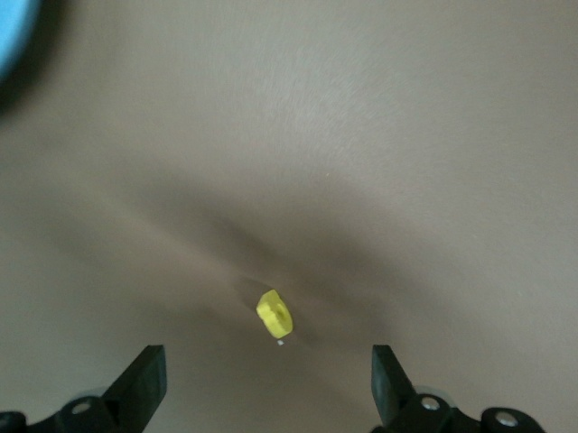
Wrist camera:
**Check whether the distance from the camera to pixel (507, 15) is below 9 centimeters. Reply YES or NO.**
NO

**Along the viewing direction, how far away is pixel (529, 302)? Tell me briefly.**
The z-distance from the camera to pixel (529, 302) is 21.1 centimeters.

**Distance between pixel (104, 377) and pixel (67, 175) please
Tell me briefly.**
The estimated distance from pixel (67, 175) to pixel (104, 377) is 13.6 centimeters.

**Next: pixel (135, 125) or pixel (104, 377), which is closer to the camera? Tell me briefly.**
Looking at pixel (135, 125) and pixel (104, 377), the camera sits closer to pixel (135, 125).

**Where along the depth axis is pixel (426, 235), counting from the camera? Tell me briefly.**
In camera coordinates, pixel (426, 235) has a depth of 20.6 centimeters.

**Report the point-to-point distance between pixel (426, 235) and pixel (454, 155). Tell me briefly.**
The real-world distance between pixel (426, 235) and pixel (454, 155) is approximately 4.8 centimeters.

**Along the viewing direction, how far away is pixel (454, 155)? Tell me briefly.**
In camera coordinates, pixel (454, 155) has a depth of 19.7 centimeters.

